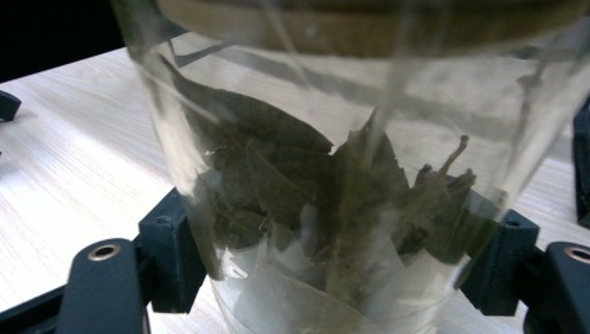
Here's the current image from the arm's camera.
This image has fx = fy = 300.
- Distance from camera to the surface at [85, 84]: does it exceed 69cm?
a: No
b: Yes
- a
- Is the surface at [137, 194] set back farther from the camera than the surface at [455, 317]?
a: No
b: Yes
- b
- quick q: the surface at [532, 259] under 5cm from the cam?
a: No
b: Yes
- a
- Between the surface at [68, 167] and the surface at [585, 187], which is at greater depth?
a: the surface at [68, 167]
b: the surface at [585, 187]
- a
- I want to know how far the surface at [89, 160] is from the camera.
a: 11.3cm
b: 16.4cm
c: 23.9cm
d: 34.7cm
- c
